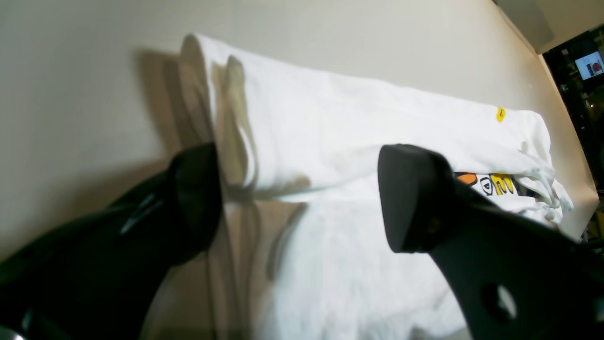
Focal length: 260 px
Weighing the spot at (160, 30) against the spot at (43, 14) for camera distance, the nearer is the spot at (43, 14).
From the viewpoint of this photo, the spot at (118, 29) is 120 mm away.
The straight-line distance between the spot at (11, 243) and the spot at (43, 14) is 94 mm.
From the lens, the spot at (179, 80) is about 131 mm away.
